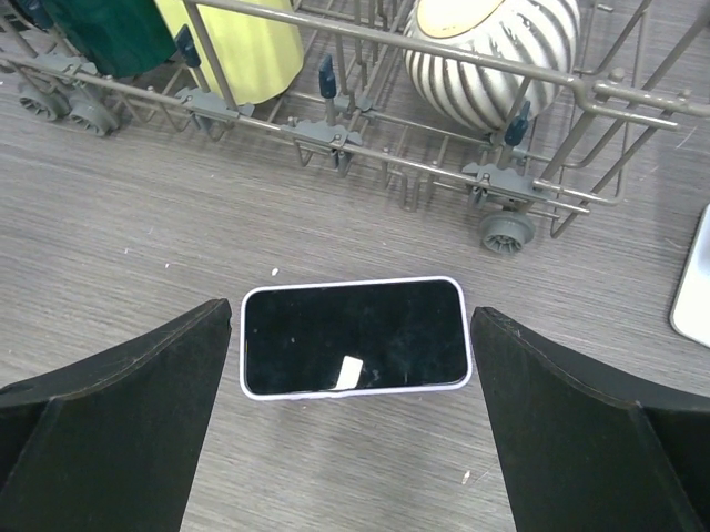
> I'd like to know the distance between the point at x=510, y=458 and the point at x=88, y=193. [cm]
35.3
> What distance separates the point at x=324, y=197 from the camera (cm)?
33.1
> What distance is the point at x=503, y=109 from the camera at (cm)?
24.7
> Tell me the distance between the camera and the point at x=564, y=214. [cm]
32.0
